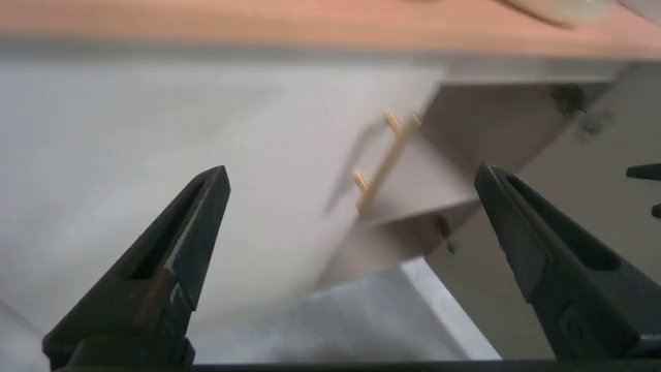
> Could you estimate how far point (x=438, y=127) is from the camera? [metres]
About 0.706m from the camera.
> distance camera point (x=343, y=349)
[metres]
0.847m from the camera.
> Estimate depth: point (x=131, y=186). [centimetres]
Looks like 24.5cm.
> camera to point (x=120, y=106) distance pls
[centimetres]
Point (x=120, y=106) sits about 18.0cm away.
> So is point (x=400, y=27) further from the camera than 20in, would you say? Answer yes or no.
no
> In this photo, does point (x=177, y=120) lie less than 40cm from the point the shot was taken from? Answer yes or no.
yes
